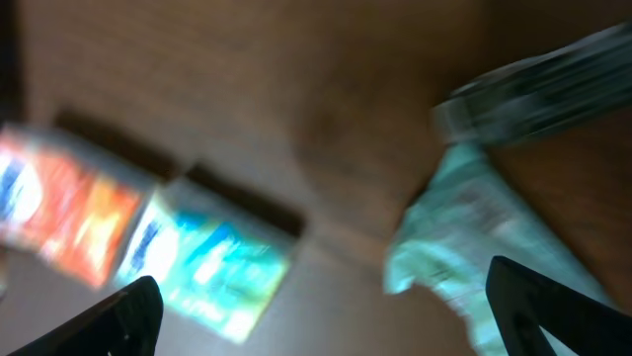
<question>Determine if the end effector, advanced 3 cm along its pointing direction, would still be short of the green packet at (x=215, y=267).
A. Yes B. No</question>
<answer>A. Yes</answer>
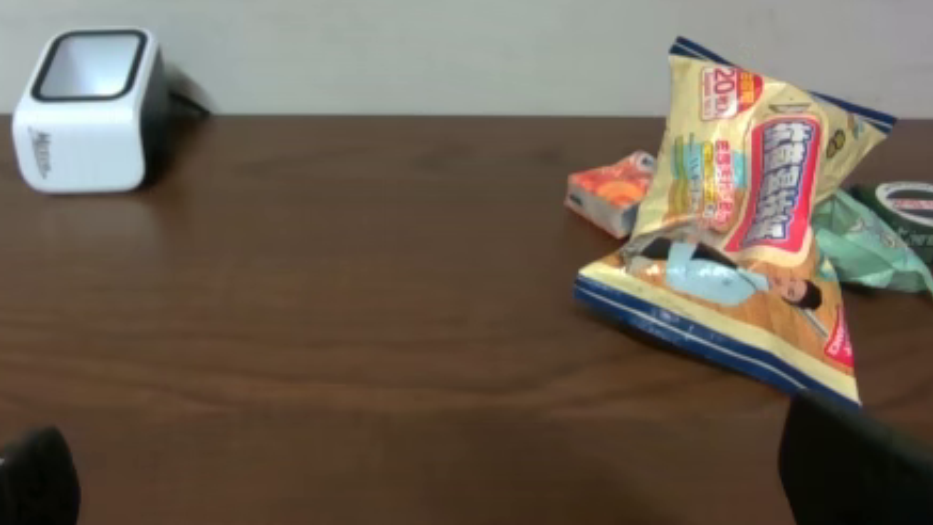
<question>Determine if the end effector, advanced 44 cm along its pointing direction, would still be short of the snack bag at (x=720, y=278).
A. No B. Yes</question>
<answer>A. No</answer>
